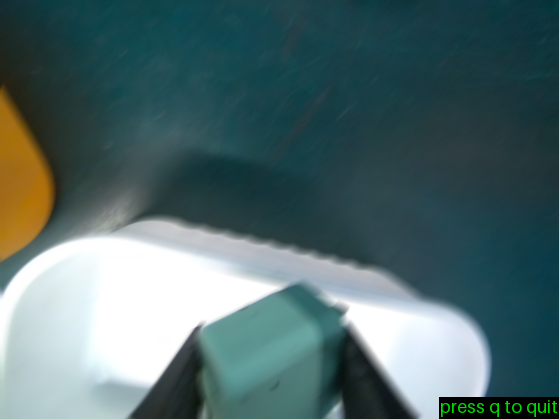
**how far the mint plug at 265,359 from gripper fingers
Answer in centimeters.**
2.7 cm in a straight line.

